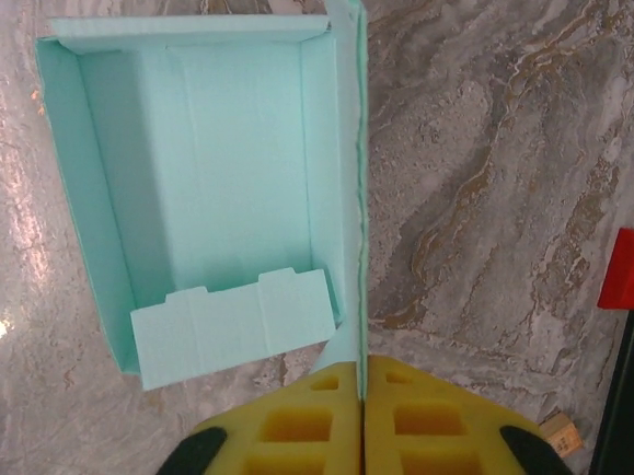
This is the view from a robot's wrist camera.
Compared with panning left, does panning the camera right carry more or less chance of the paper box at (x=210, y=132) blocking the middle of the view?
less
Would telling the robot to swing its gripper leftward in the camera frame send it toward it or away from it, with respect to the small wooden block at (x=558, y=430)?
away from it
Relative to the small wooden block at (x=558, y=430), is the camera's pointing error a rightward one?
no
